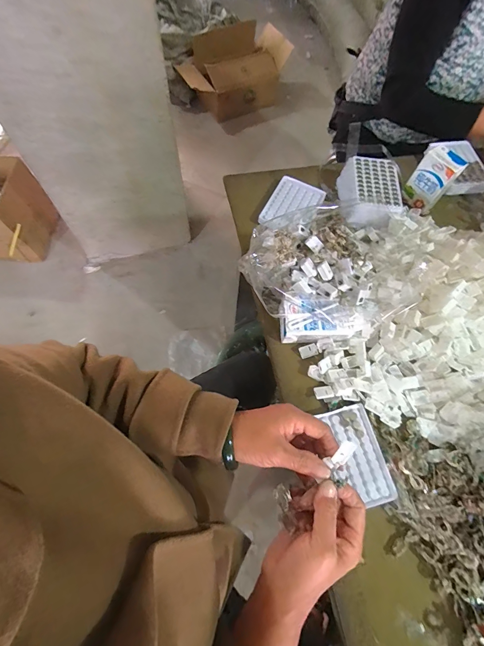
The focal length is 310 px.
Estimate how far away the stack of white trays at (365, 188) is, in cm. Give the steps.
Edge pixels: (370, 158), (370, 226)
Actual size ≈ 13.4 cm
Size in pixels = 226 - 158 = 68 px
Depth = focal length * actual size / size in pixels = 310 * 13.4 / 68 = 61.1 cm
